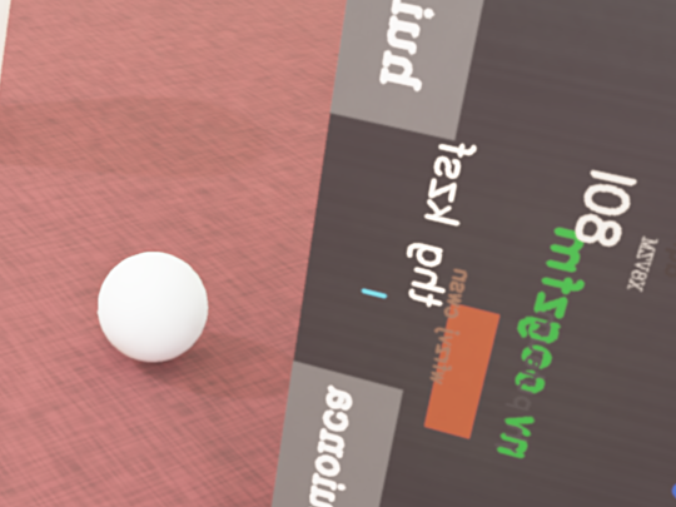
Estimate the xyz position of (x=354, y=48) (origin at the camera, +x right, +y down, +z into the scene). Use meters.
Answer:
(0.004, -0.045, 0.266)

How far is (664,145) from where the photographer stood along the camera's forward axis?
0.259 meters

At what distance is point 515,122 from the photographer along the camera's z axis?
0.869 feet

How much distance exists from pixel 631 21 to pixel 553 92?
2.1 centimetres

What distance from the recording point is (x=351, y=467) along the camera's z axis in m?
0.318

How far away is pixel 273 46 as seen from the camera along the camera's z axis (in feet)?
2.683

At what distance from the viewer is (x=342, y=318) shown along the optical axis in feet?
0.978

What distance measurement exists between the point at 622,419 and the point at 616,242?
0.154 ft

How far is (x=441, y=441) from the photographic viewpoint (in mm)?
307

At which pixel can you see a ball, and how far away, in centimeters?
(153, 307), 44.7 centimeters

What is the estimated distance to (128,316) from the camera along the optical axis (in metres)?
0.447

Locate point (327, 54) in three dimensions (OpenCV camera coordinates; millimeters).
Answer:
(-7, -136, 819)

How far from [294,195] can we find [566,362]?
34.6 cm

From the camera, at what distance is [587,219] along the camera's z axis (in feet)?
0.888
